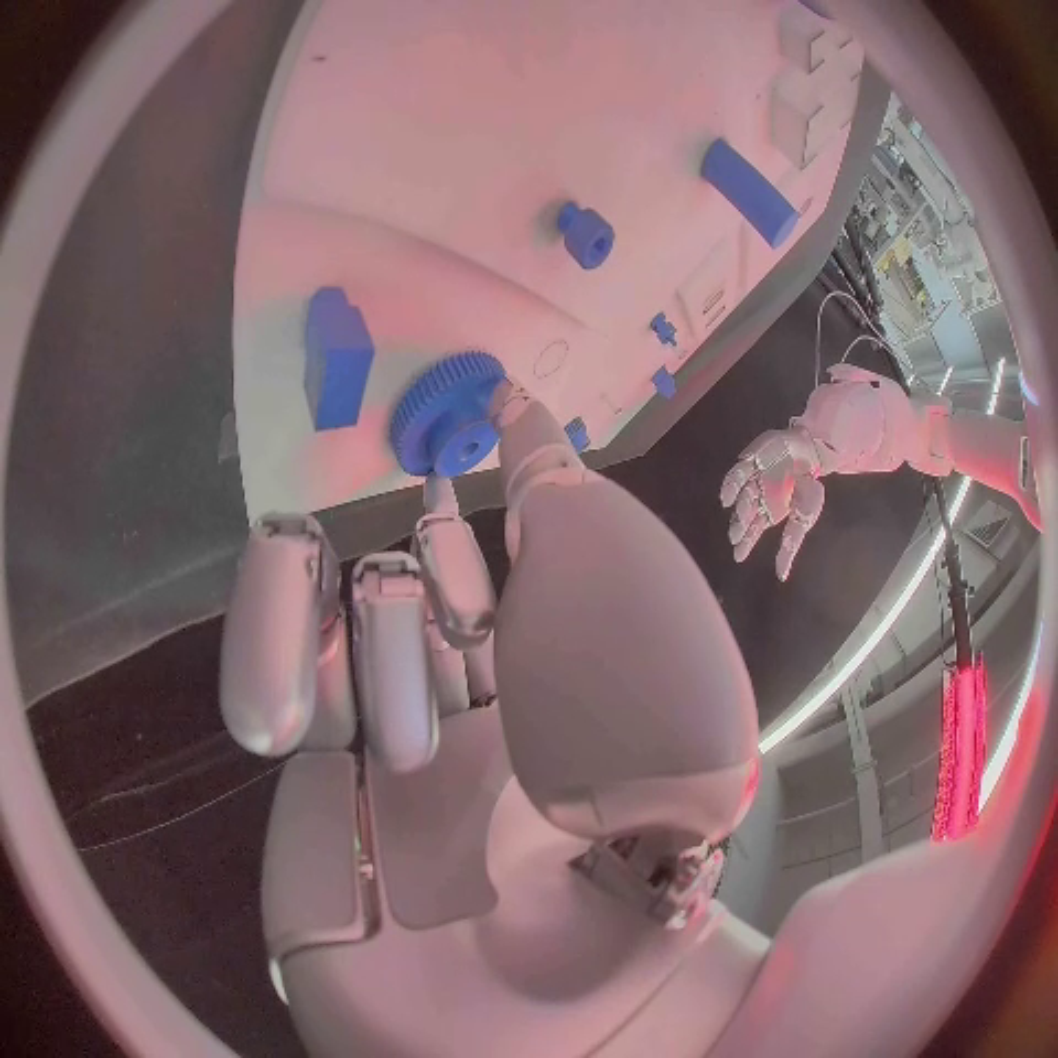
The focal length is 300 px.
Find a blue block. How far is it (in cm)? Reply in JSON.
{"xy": [333, 351], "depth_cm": 5.4}
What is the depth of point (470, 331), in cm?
10.8
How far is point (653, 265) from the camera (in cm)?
13.1
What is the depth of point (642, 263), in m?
0.12
